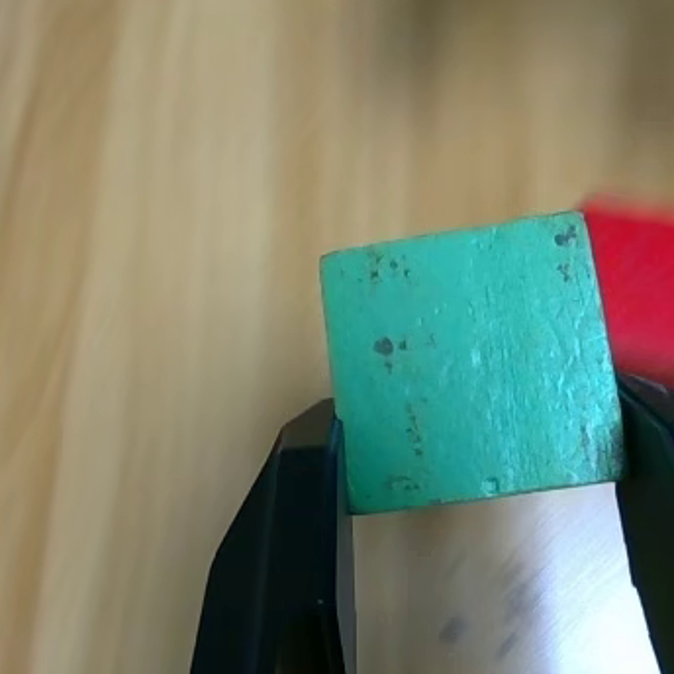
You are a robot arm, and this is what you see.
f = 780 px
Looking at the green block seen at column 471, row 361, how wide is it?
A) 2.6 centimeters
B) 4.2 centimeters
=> B
